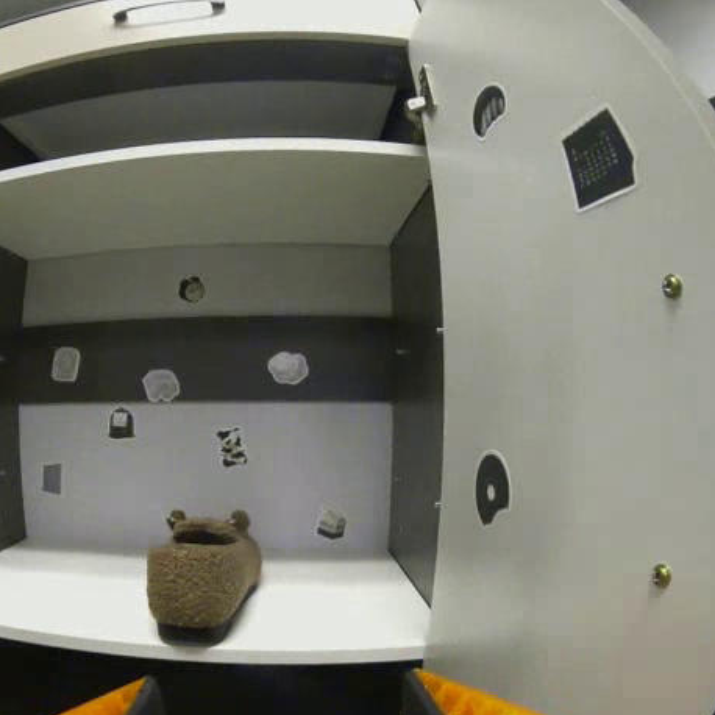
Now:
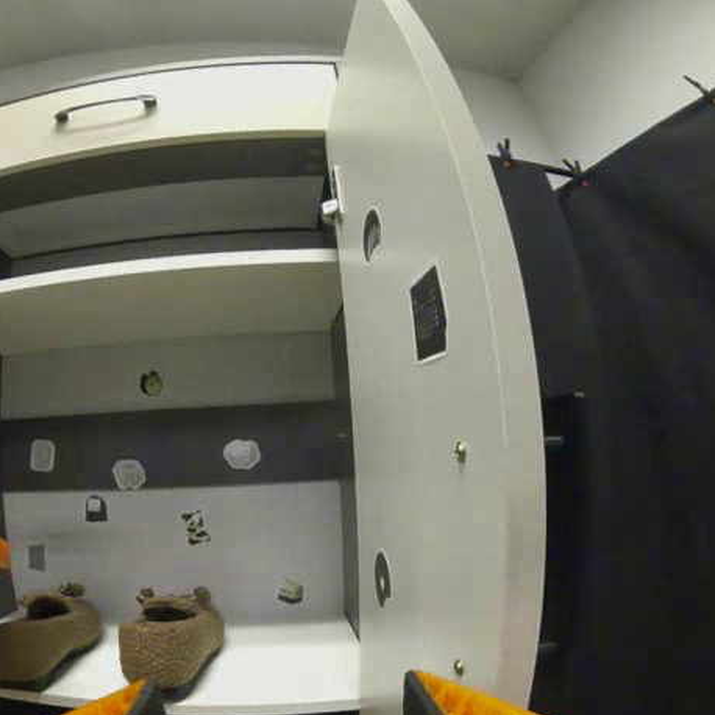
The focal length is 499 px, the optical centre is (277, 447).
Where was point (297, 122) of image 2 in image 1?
[375, 29]
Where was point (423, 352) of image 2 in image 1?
[590, 196]
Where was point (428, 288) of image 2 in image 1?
[595, 132]
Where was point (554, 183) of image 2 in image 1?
hidden
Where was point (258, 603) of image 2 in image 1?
[296, 536]
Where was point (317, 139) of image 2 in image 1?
[397, 46]
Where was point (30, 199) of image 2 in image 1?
[77, 94]
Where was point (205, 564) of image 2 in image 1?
[240, 489]
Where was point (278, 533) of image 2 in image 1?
[322, 458]
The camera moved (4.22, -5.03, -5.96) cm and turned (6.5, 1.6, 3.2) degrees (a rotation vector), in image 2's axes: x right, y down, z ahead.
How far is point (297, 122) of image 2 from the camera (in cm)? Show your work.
Match in image 1: (375, 29)
Lens distortion: too large to triangulate
Depth ≈ 44.8 cm
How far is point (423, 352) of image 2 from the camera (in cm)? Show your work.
Match in image 1: (590, 196)
Lens distortion: too large to triangulate
Depth ≈ 22.2 cm
